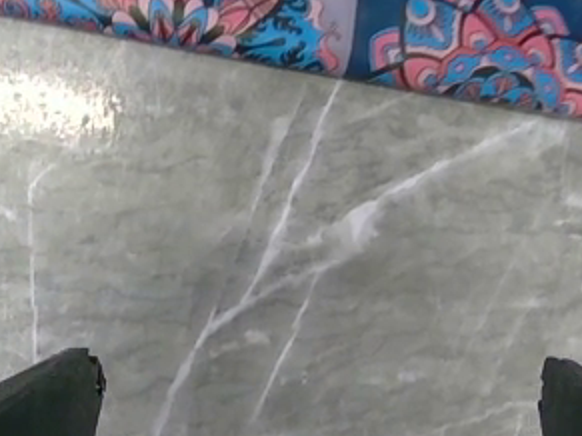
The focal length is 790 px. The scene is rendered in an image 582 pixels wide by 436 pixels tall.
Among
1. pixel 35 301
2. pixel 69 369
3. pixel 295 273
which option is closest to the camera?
pixel 69 369

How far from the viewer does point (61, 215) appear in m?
0.26

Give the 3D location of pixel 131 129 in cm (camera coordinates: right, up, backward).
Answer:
(-5.2, 2.9, -26.5)

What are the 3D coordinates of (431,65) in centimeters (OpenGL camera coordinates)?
(5.0, 5.4, -27.8)

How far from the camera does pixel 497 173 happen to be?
29.8 cm

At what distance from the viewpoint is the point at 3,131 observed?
0.841 ft

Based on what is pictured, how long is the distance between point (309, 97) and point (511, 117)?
8.0cm

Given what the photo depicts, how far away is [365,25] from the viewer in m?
0.27

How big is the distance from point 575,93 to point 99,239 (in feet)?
0.59

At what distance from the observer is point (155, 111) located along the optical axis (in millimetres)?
267

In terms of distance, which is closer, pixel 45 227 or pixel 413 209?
pixel 45 227

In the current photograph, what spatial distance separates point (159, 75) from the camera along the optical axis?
26.7 centimetres

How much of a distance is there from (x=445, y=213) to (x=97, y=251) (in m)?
0.13

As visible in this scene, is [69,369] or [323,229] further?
[323,229]

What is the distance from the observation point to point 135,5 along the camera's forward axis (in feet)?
0.84

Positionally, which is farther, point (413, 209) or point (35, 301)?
point (413, 209)

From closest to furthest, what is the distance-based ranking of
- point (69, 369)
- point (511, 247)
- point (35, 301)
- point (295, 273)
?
point (69, 369) < point (35, 301) < point (295, 273) < point (511, 247)

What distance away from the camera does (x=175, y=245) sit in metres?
0.27

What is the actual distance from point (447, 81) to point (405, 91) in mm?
15

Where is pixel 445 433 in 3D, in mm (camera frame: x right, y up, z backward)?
(60, -84, -296)

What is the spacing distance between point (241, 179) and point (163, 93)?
0.04m

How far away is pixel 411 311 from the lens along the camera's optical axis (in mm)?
291

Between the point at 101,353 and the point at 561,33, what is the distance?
0.20 meters
